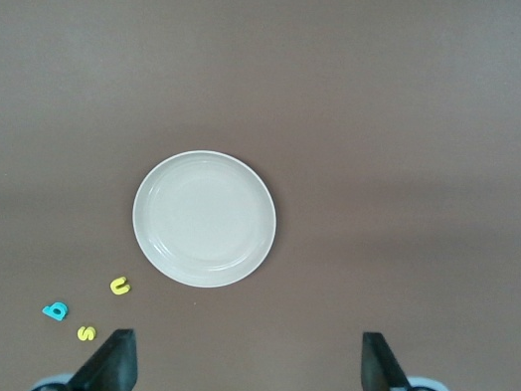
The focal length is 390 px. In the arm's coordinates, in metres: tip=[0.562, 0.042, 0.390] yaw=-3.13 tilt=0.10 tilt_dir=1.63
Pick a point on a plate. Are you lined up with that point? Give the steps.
Plate: at (203, 216)
Spot straight below the gripper: (265, 187)
Error right in the image ~ -0.091 m
Error up in the image ~ -0.045 m
Image right, in the arm's axes = (cos(yaw), sin(yaw)) = (cos(-3.13), sin(-3.13)) = (-1.000, -0.012)
Image up, in the arm's axes = (-sin(yaw), cos(yaw)) = (0.012, -1.000)
Move = error right * image right + error up * image up = -0.091 * (-1.000, -0.012) + (-0.045) * (0.012, -1.000) = (0.090, 0.046) m
Target = tip + move = (0.562, 0.042) + (0.090, 0.046) = (0.652, 0.088) m
Distance to move = sqrt(0.090**2 + 0.046**2) = 0.101 m
Lined up (within 0.02 m)? 0.101 >= 0.02, so no
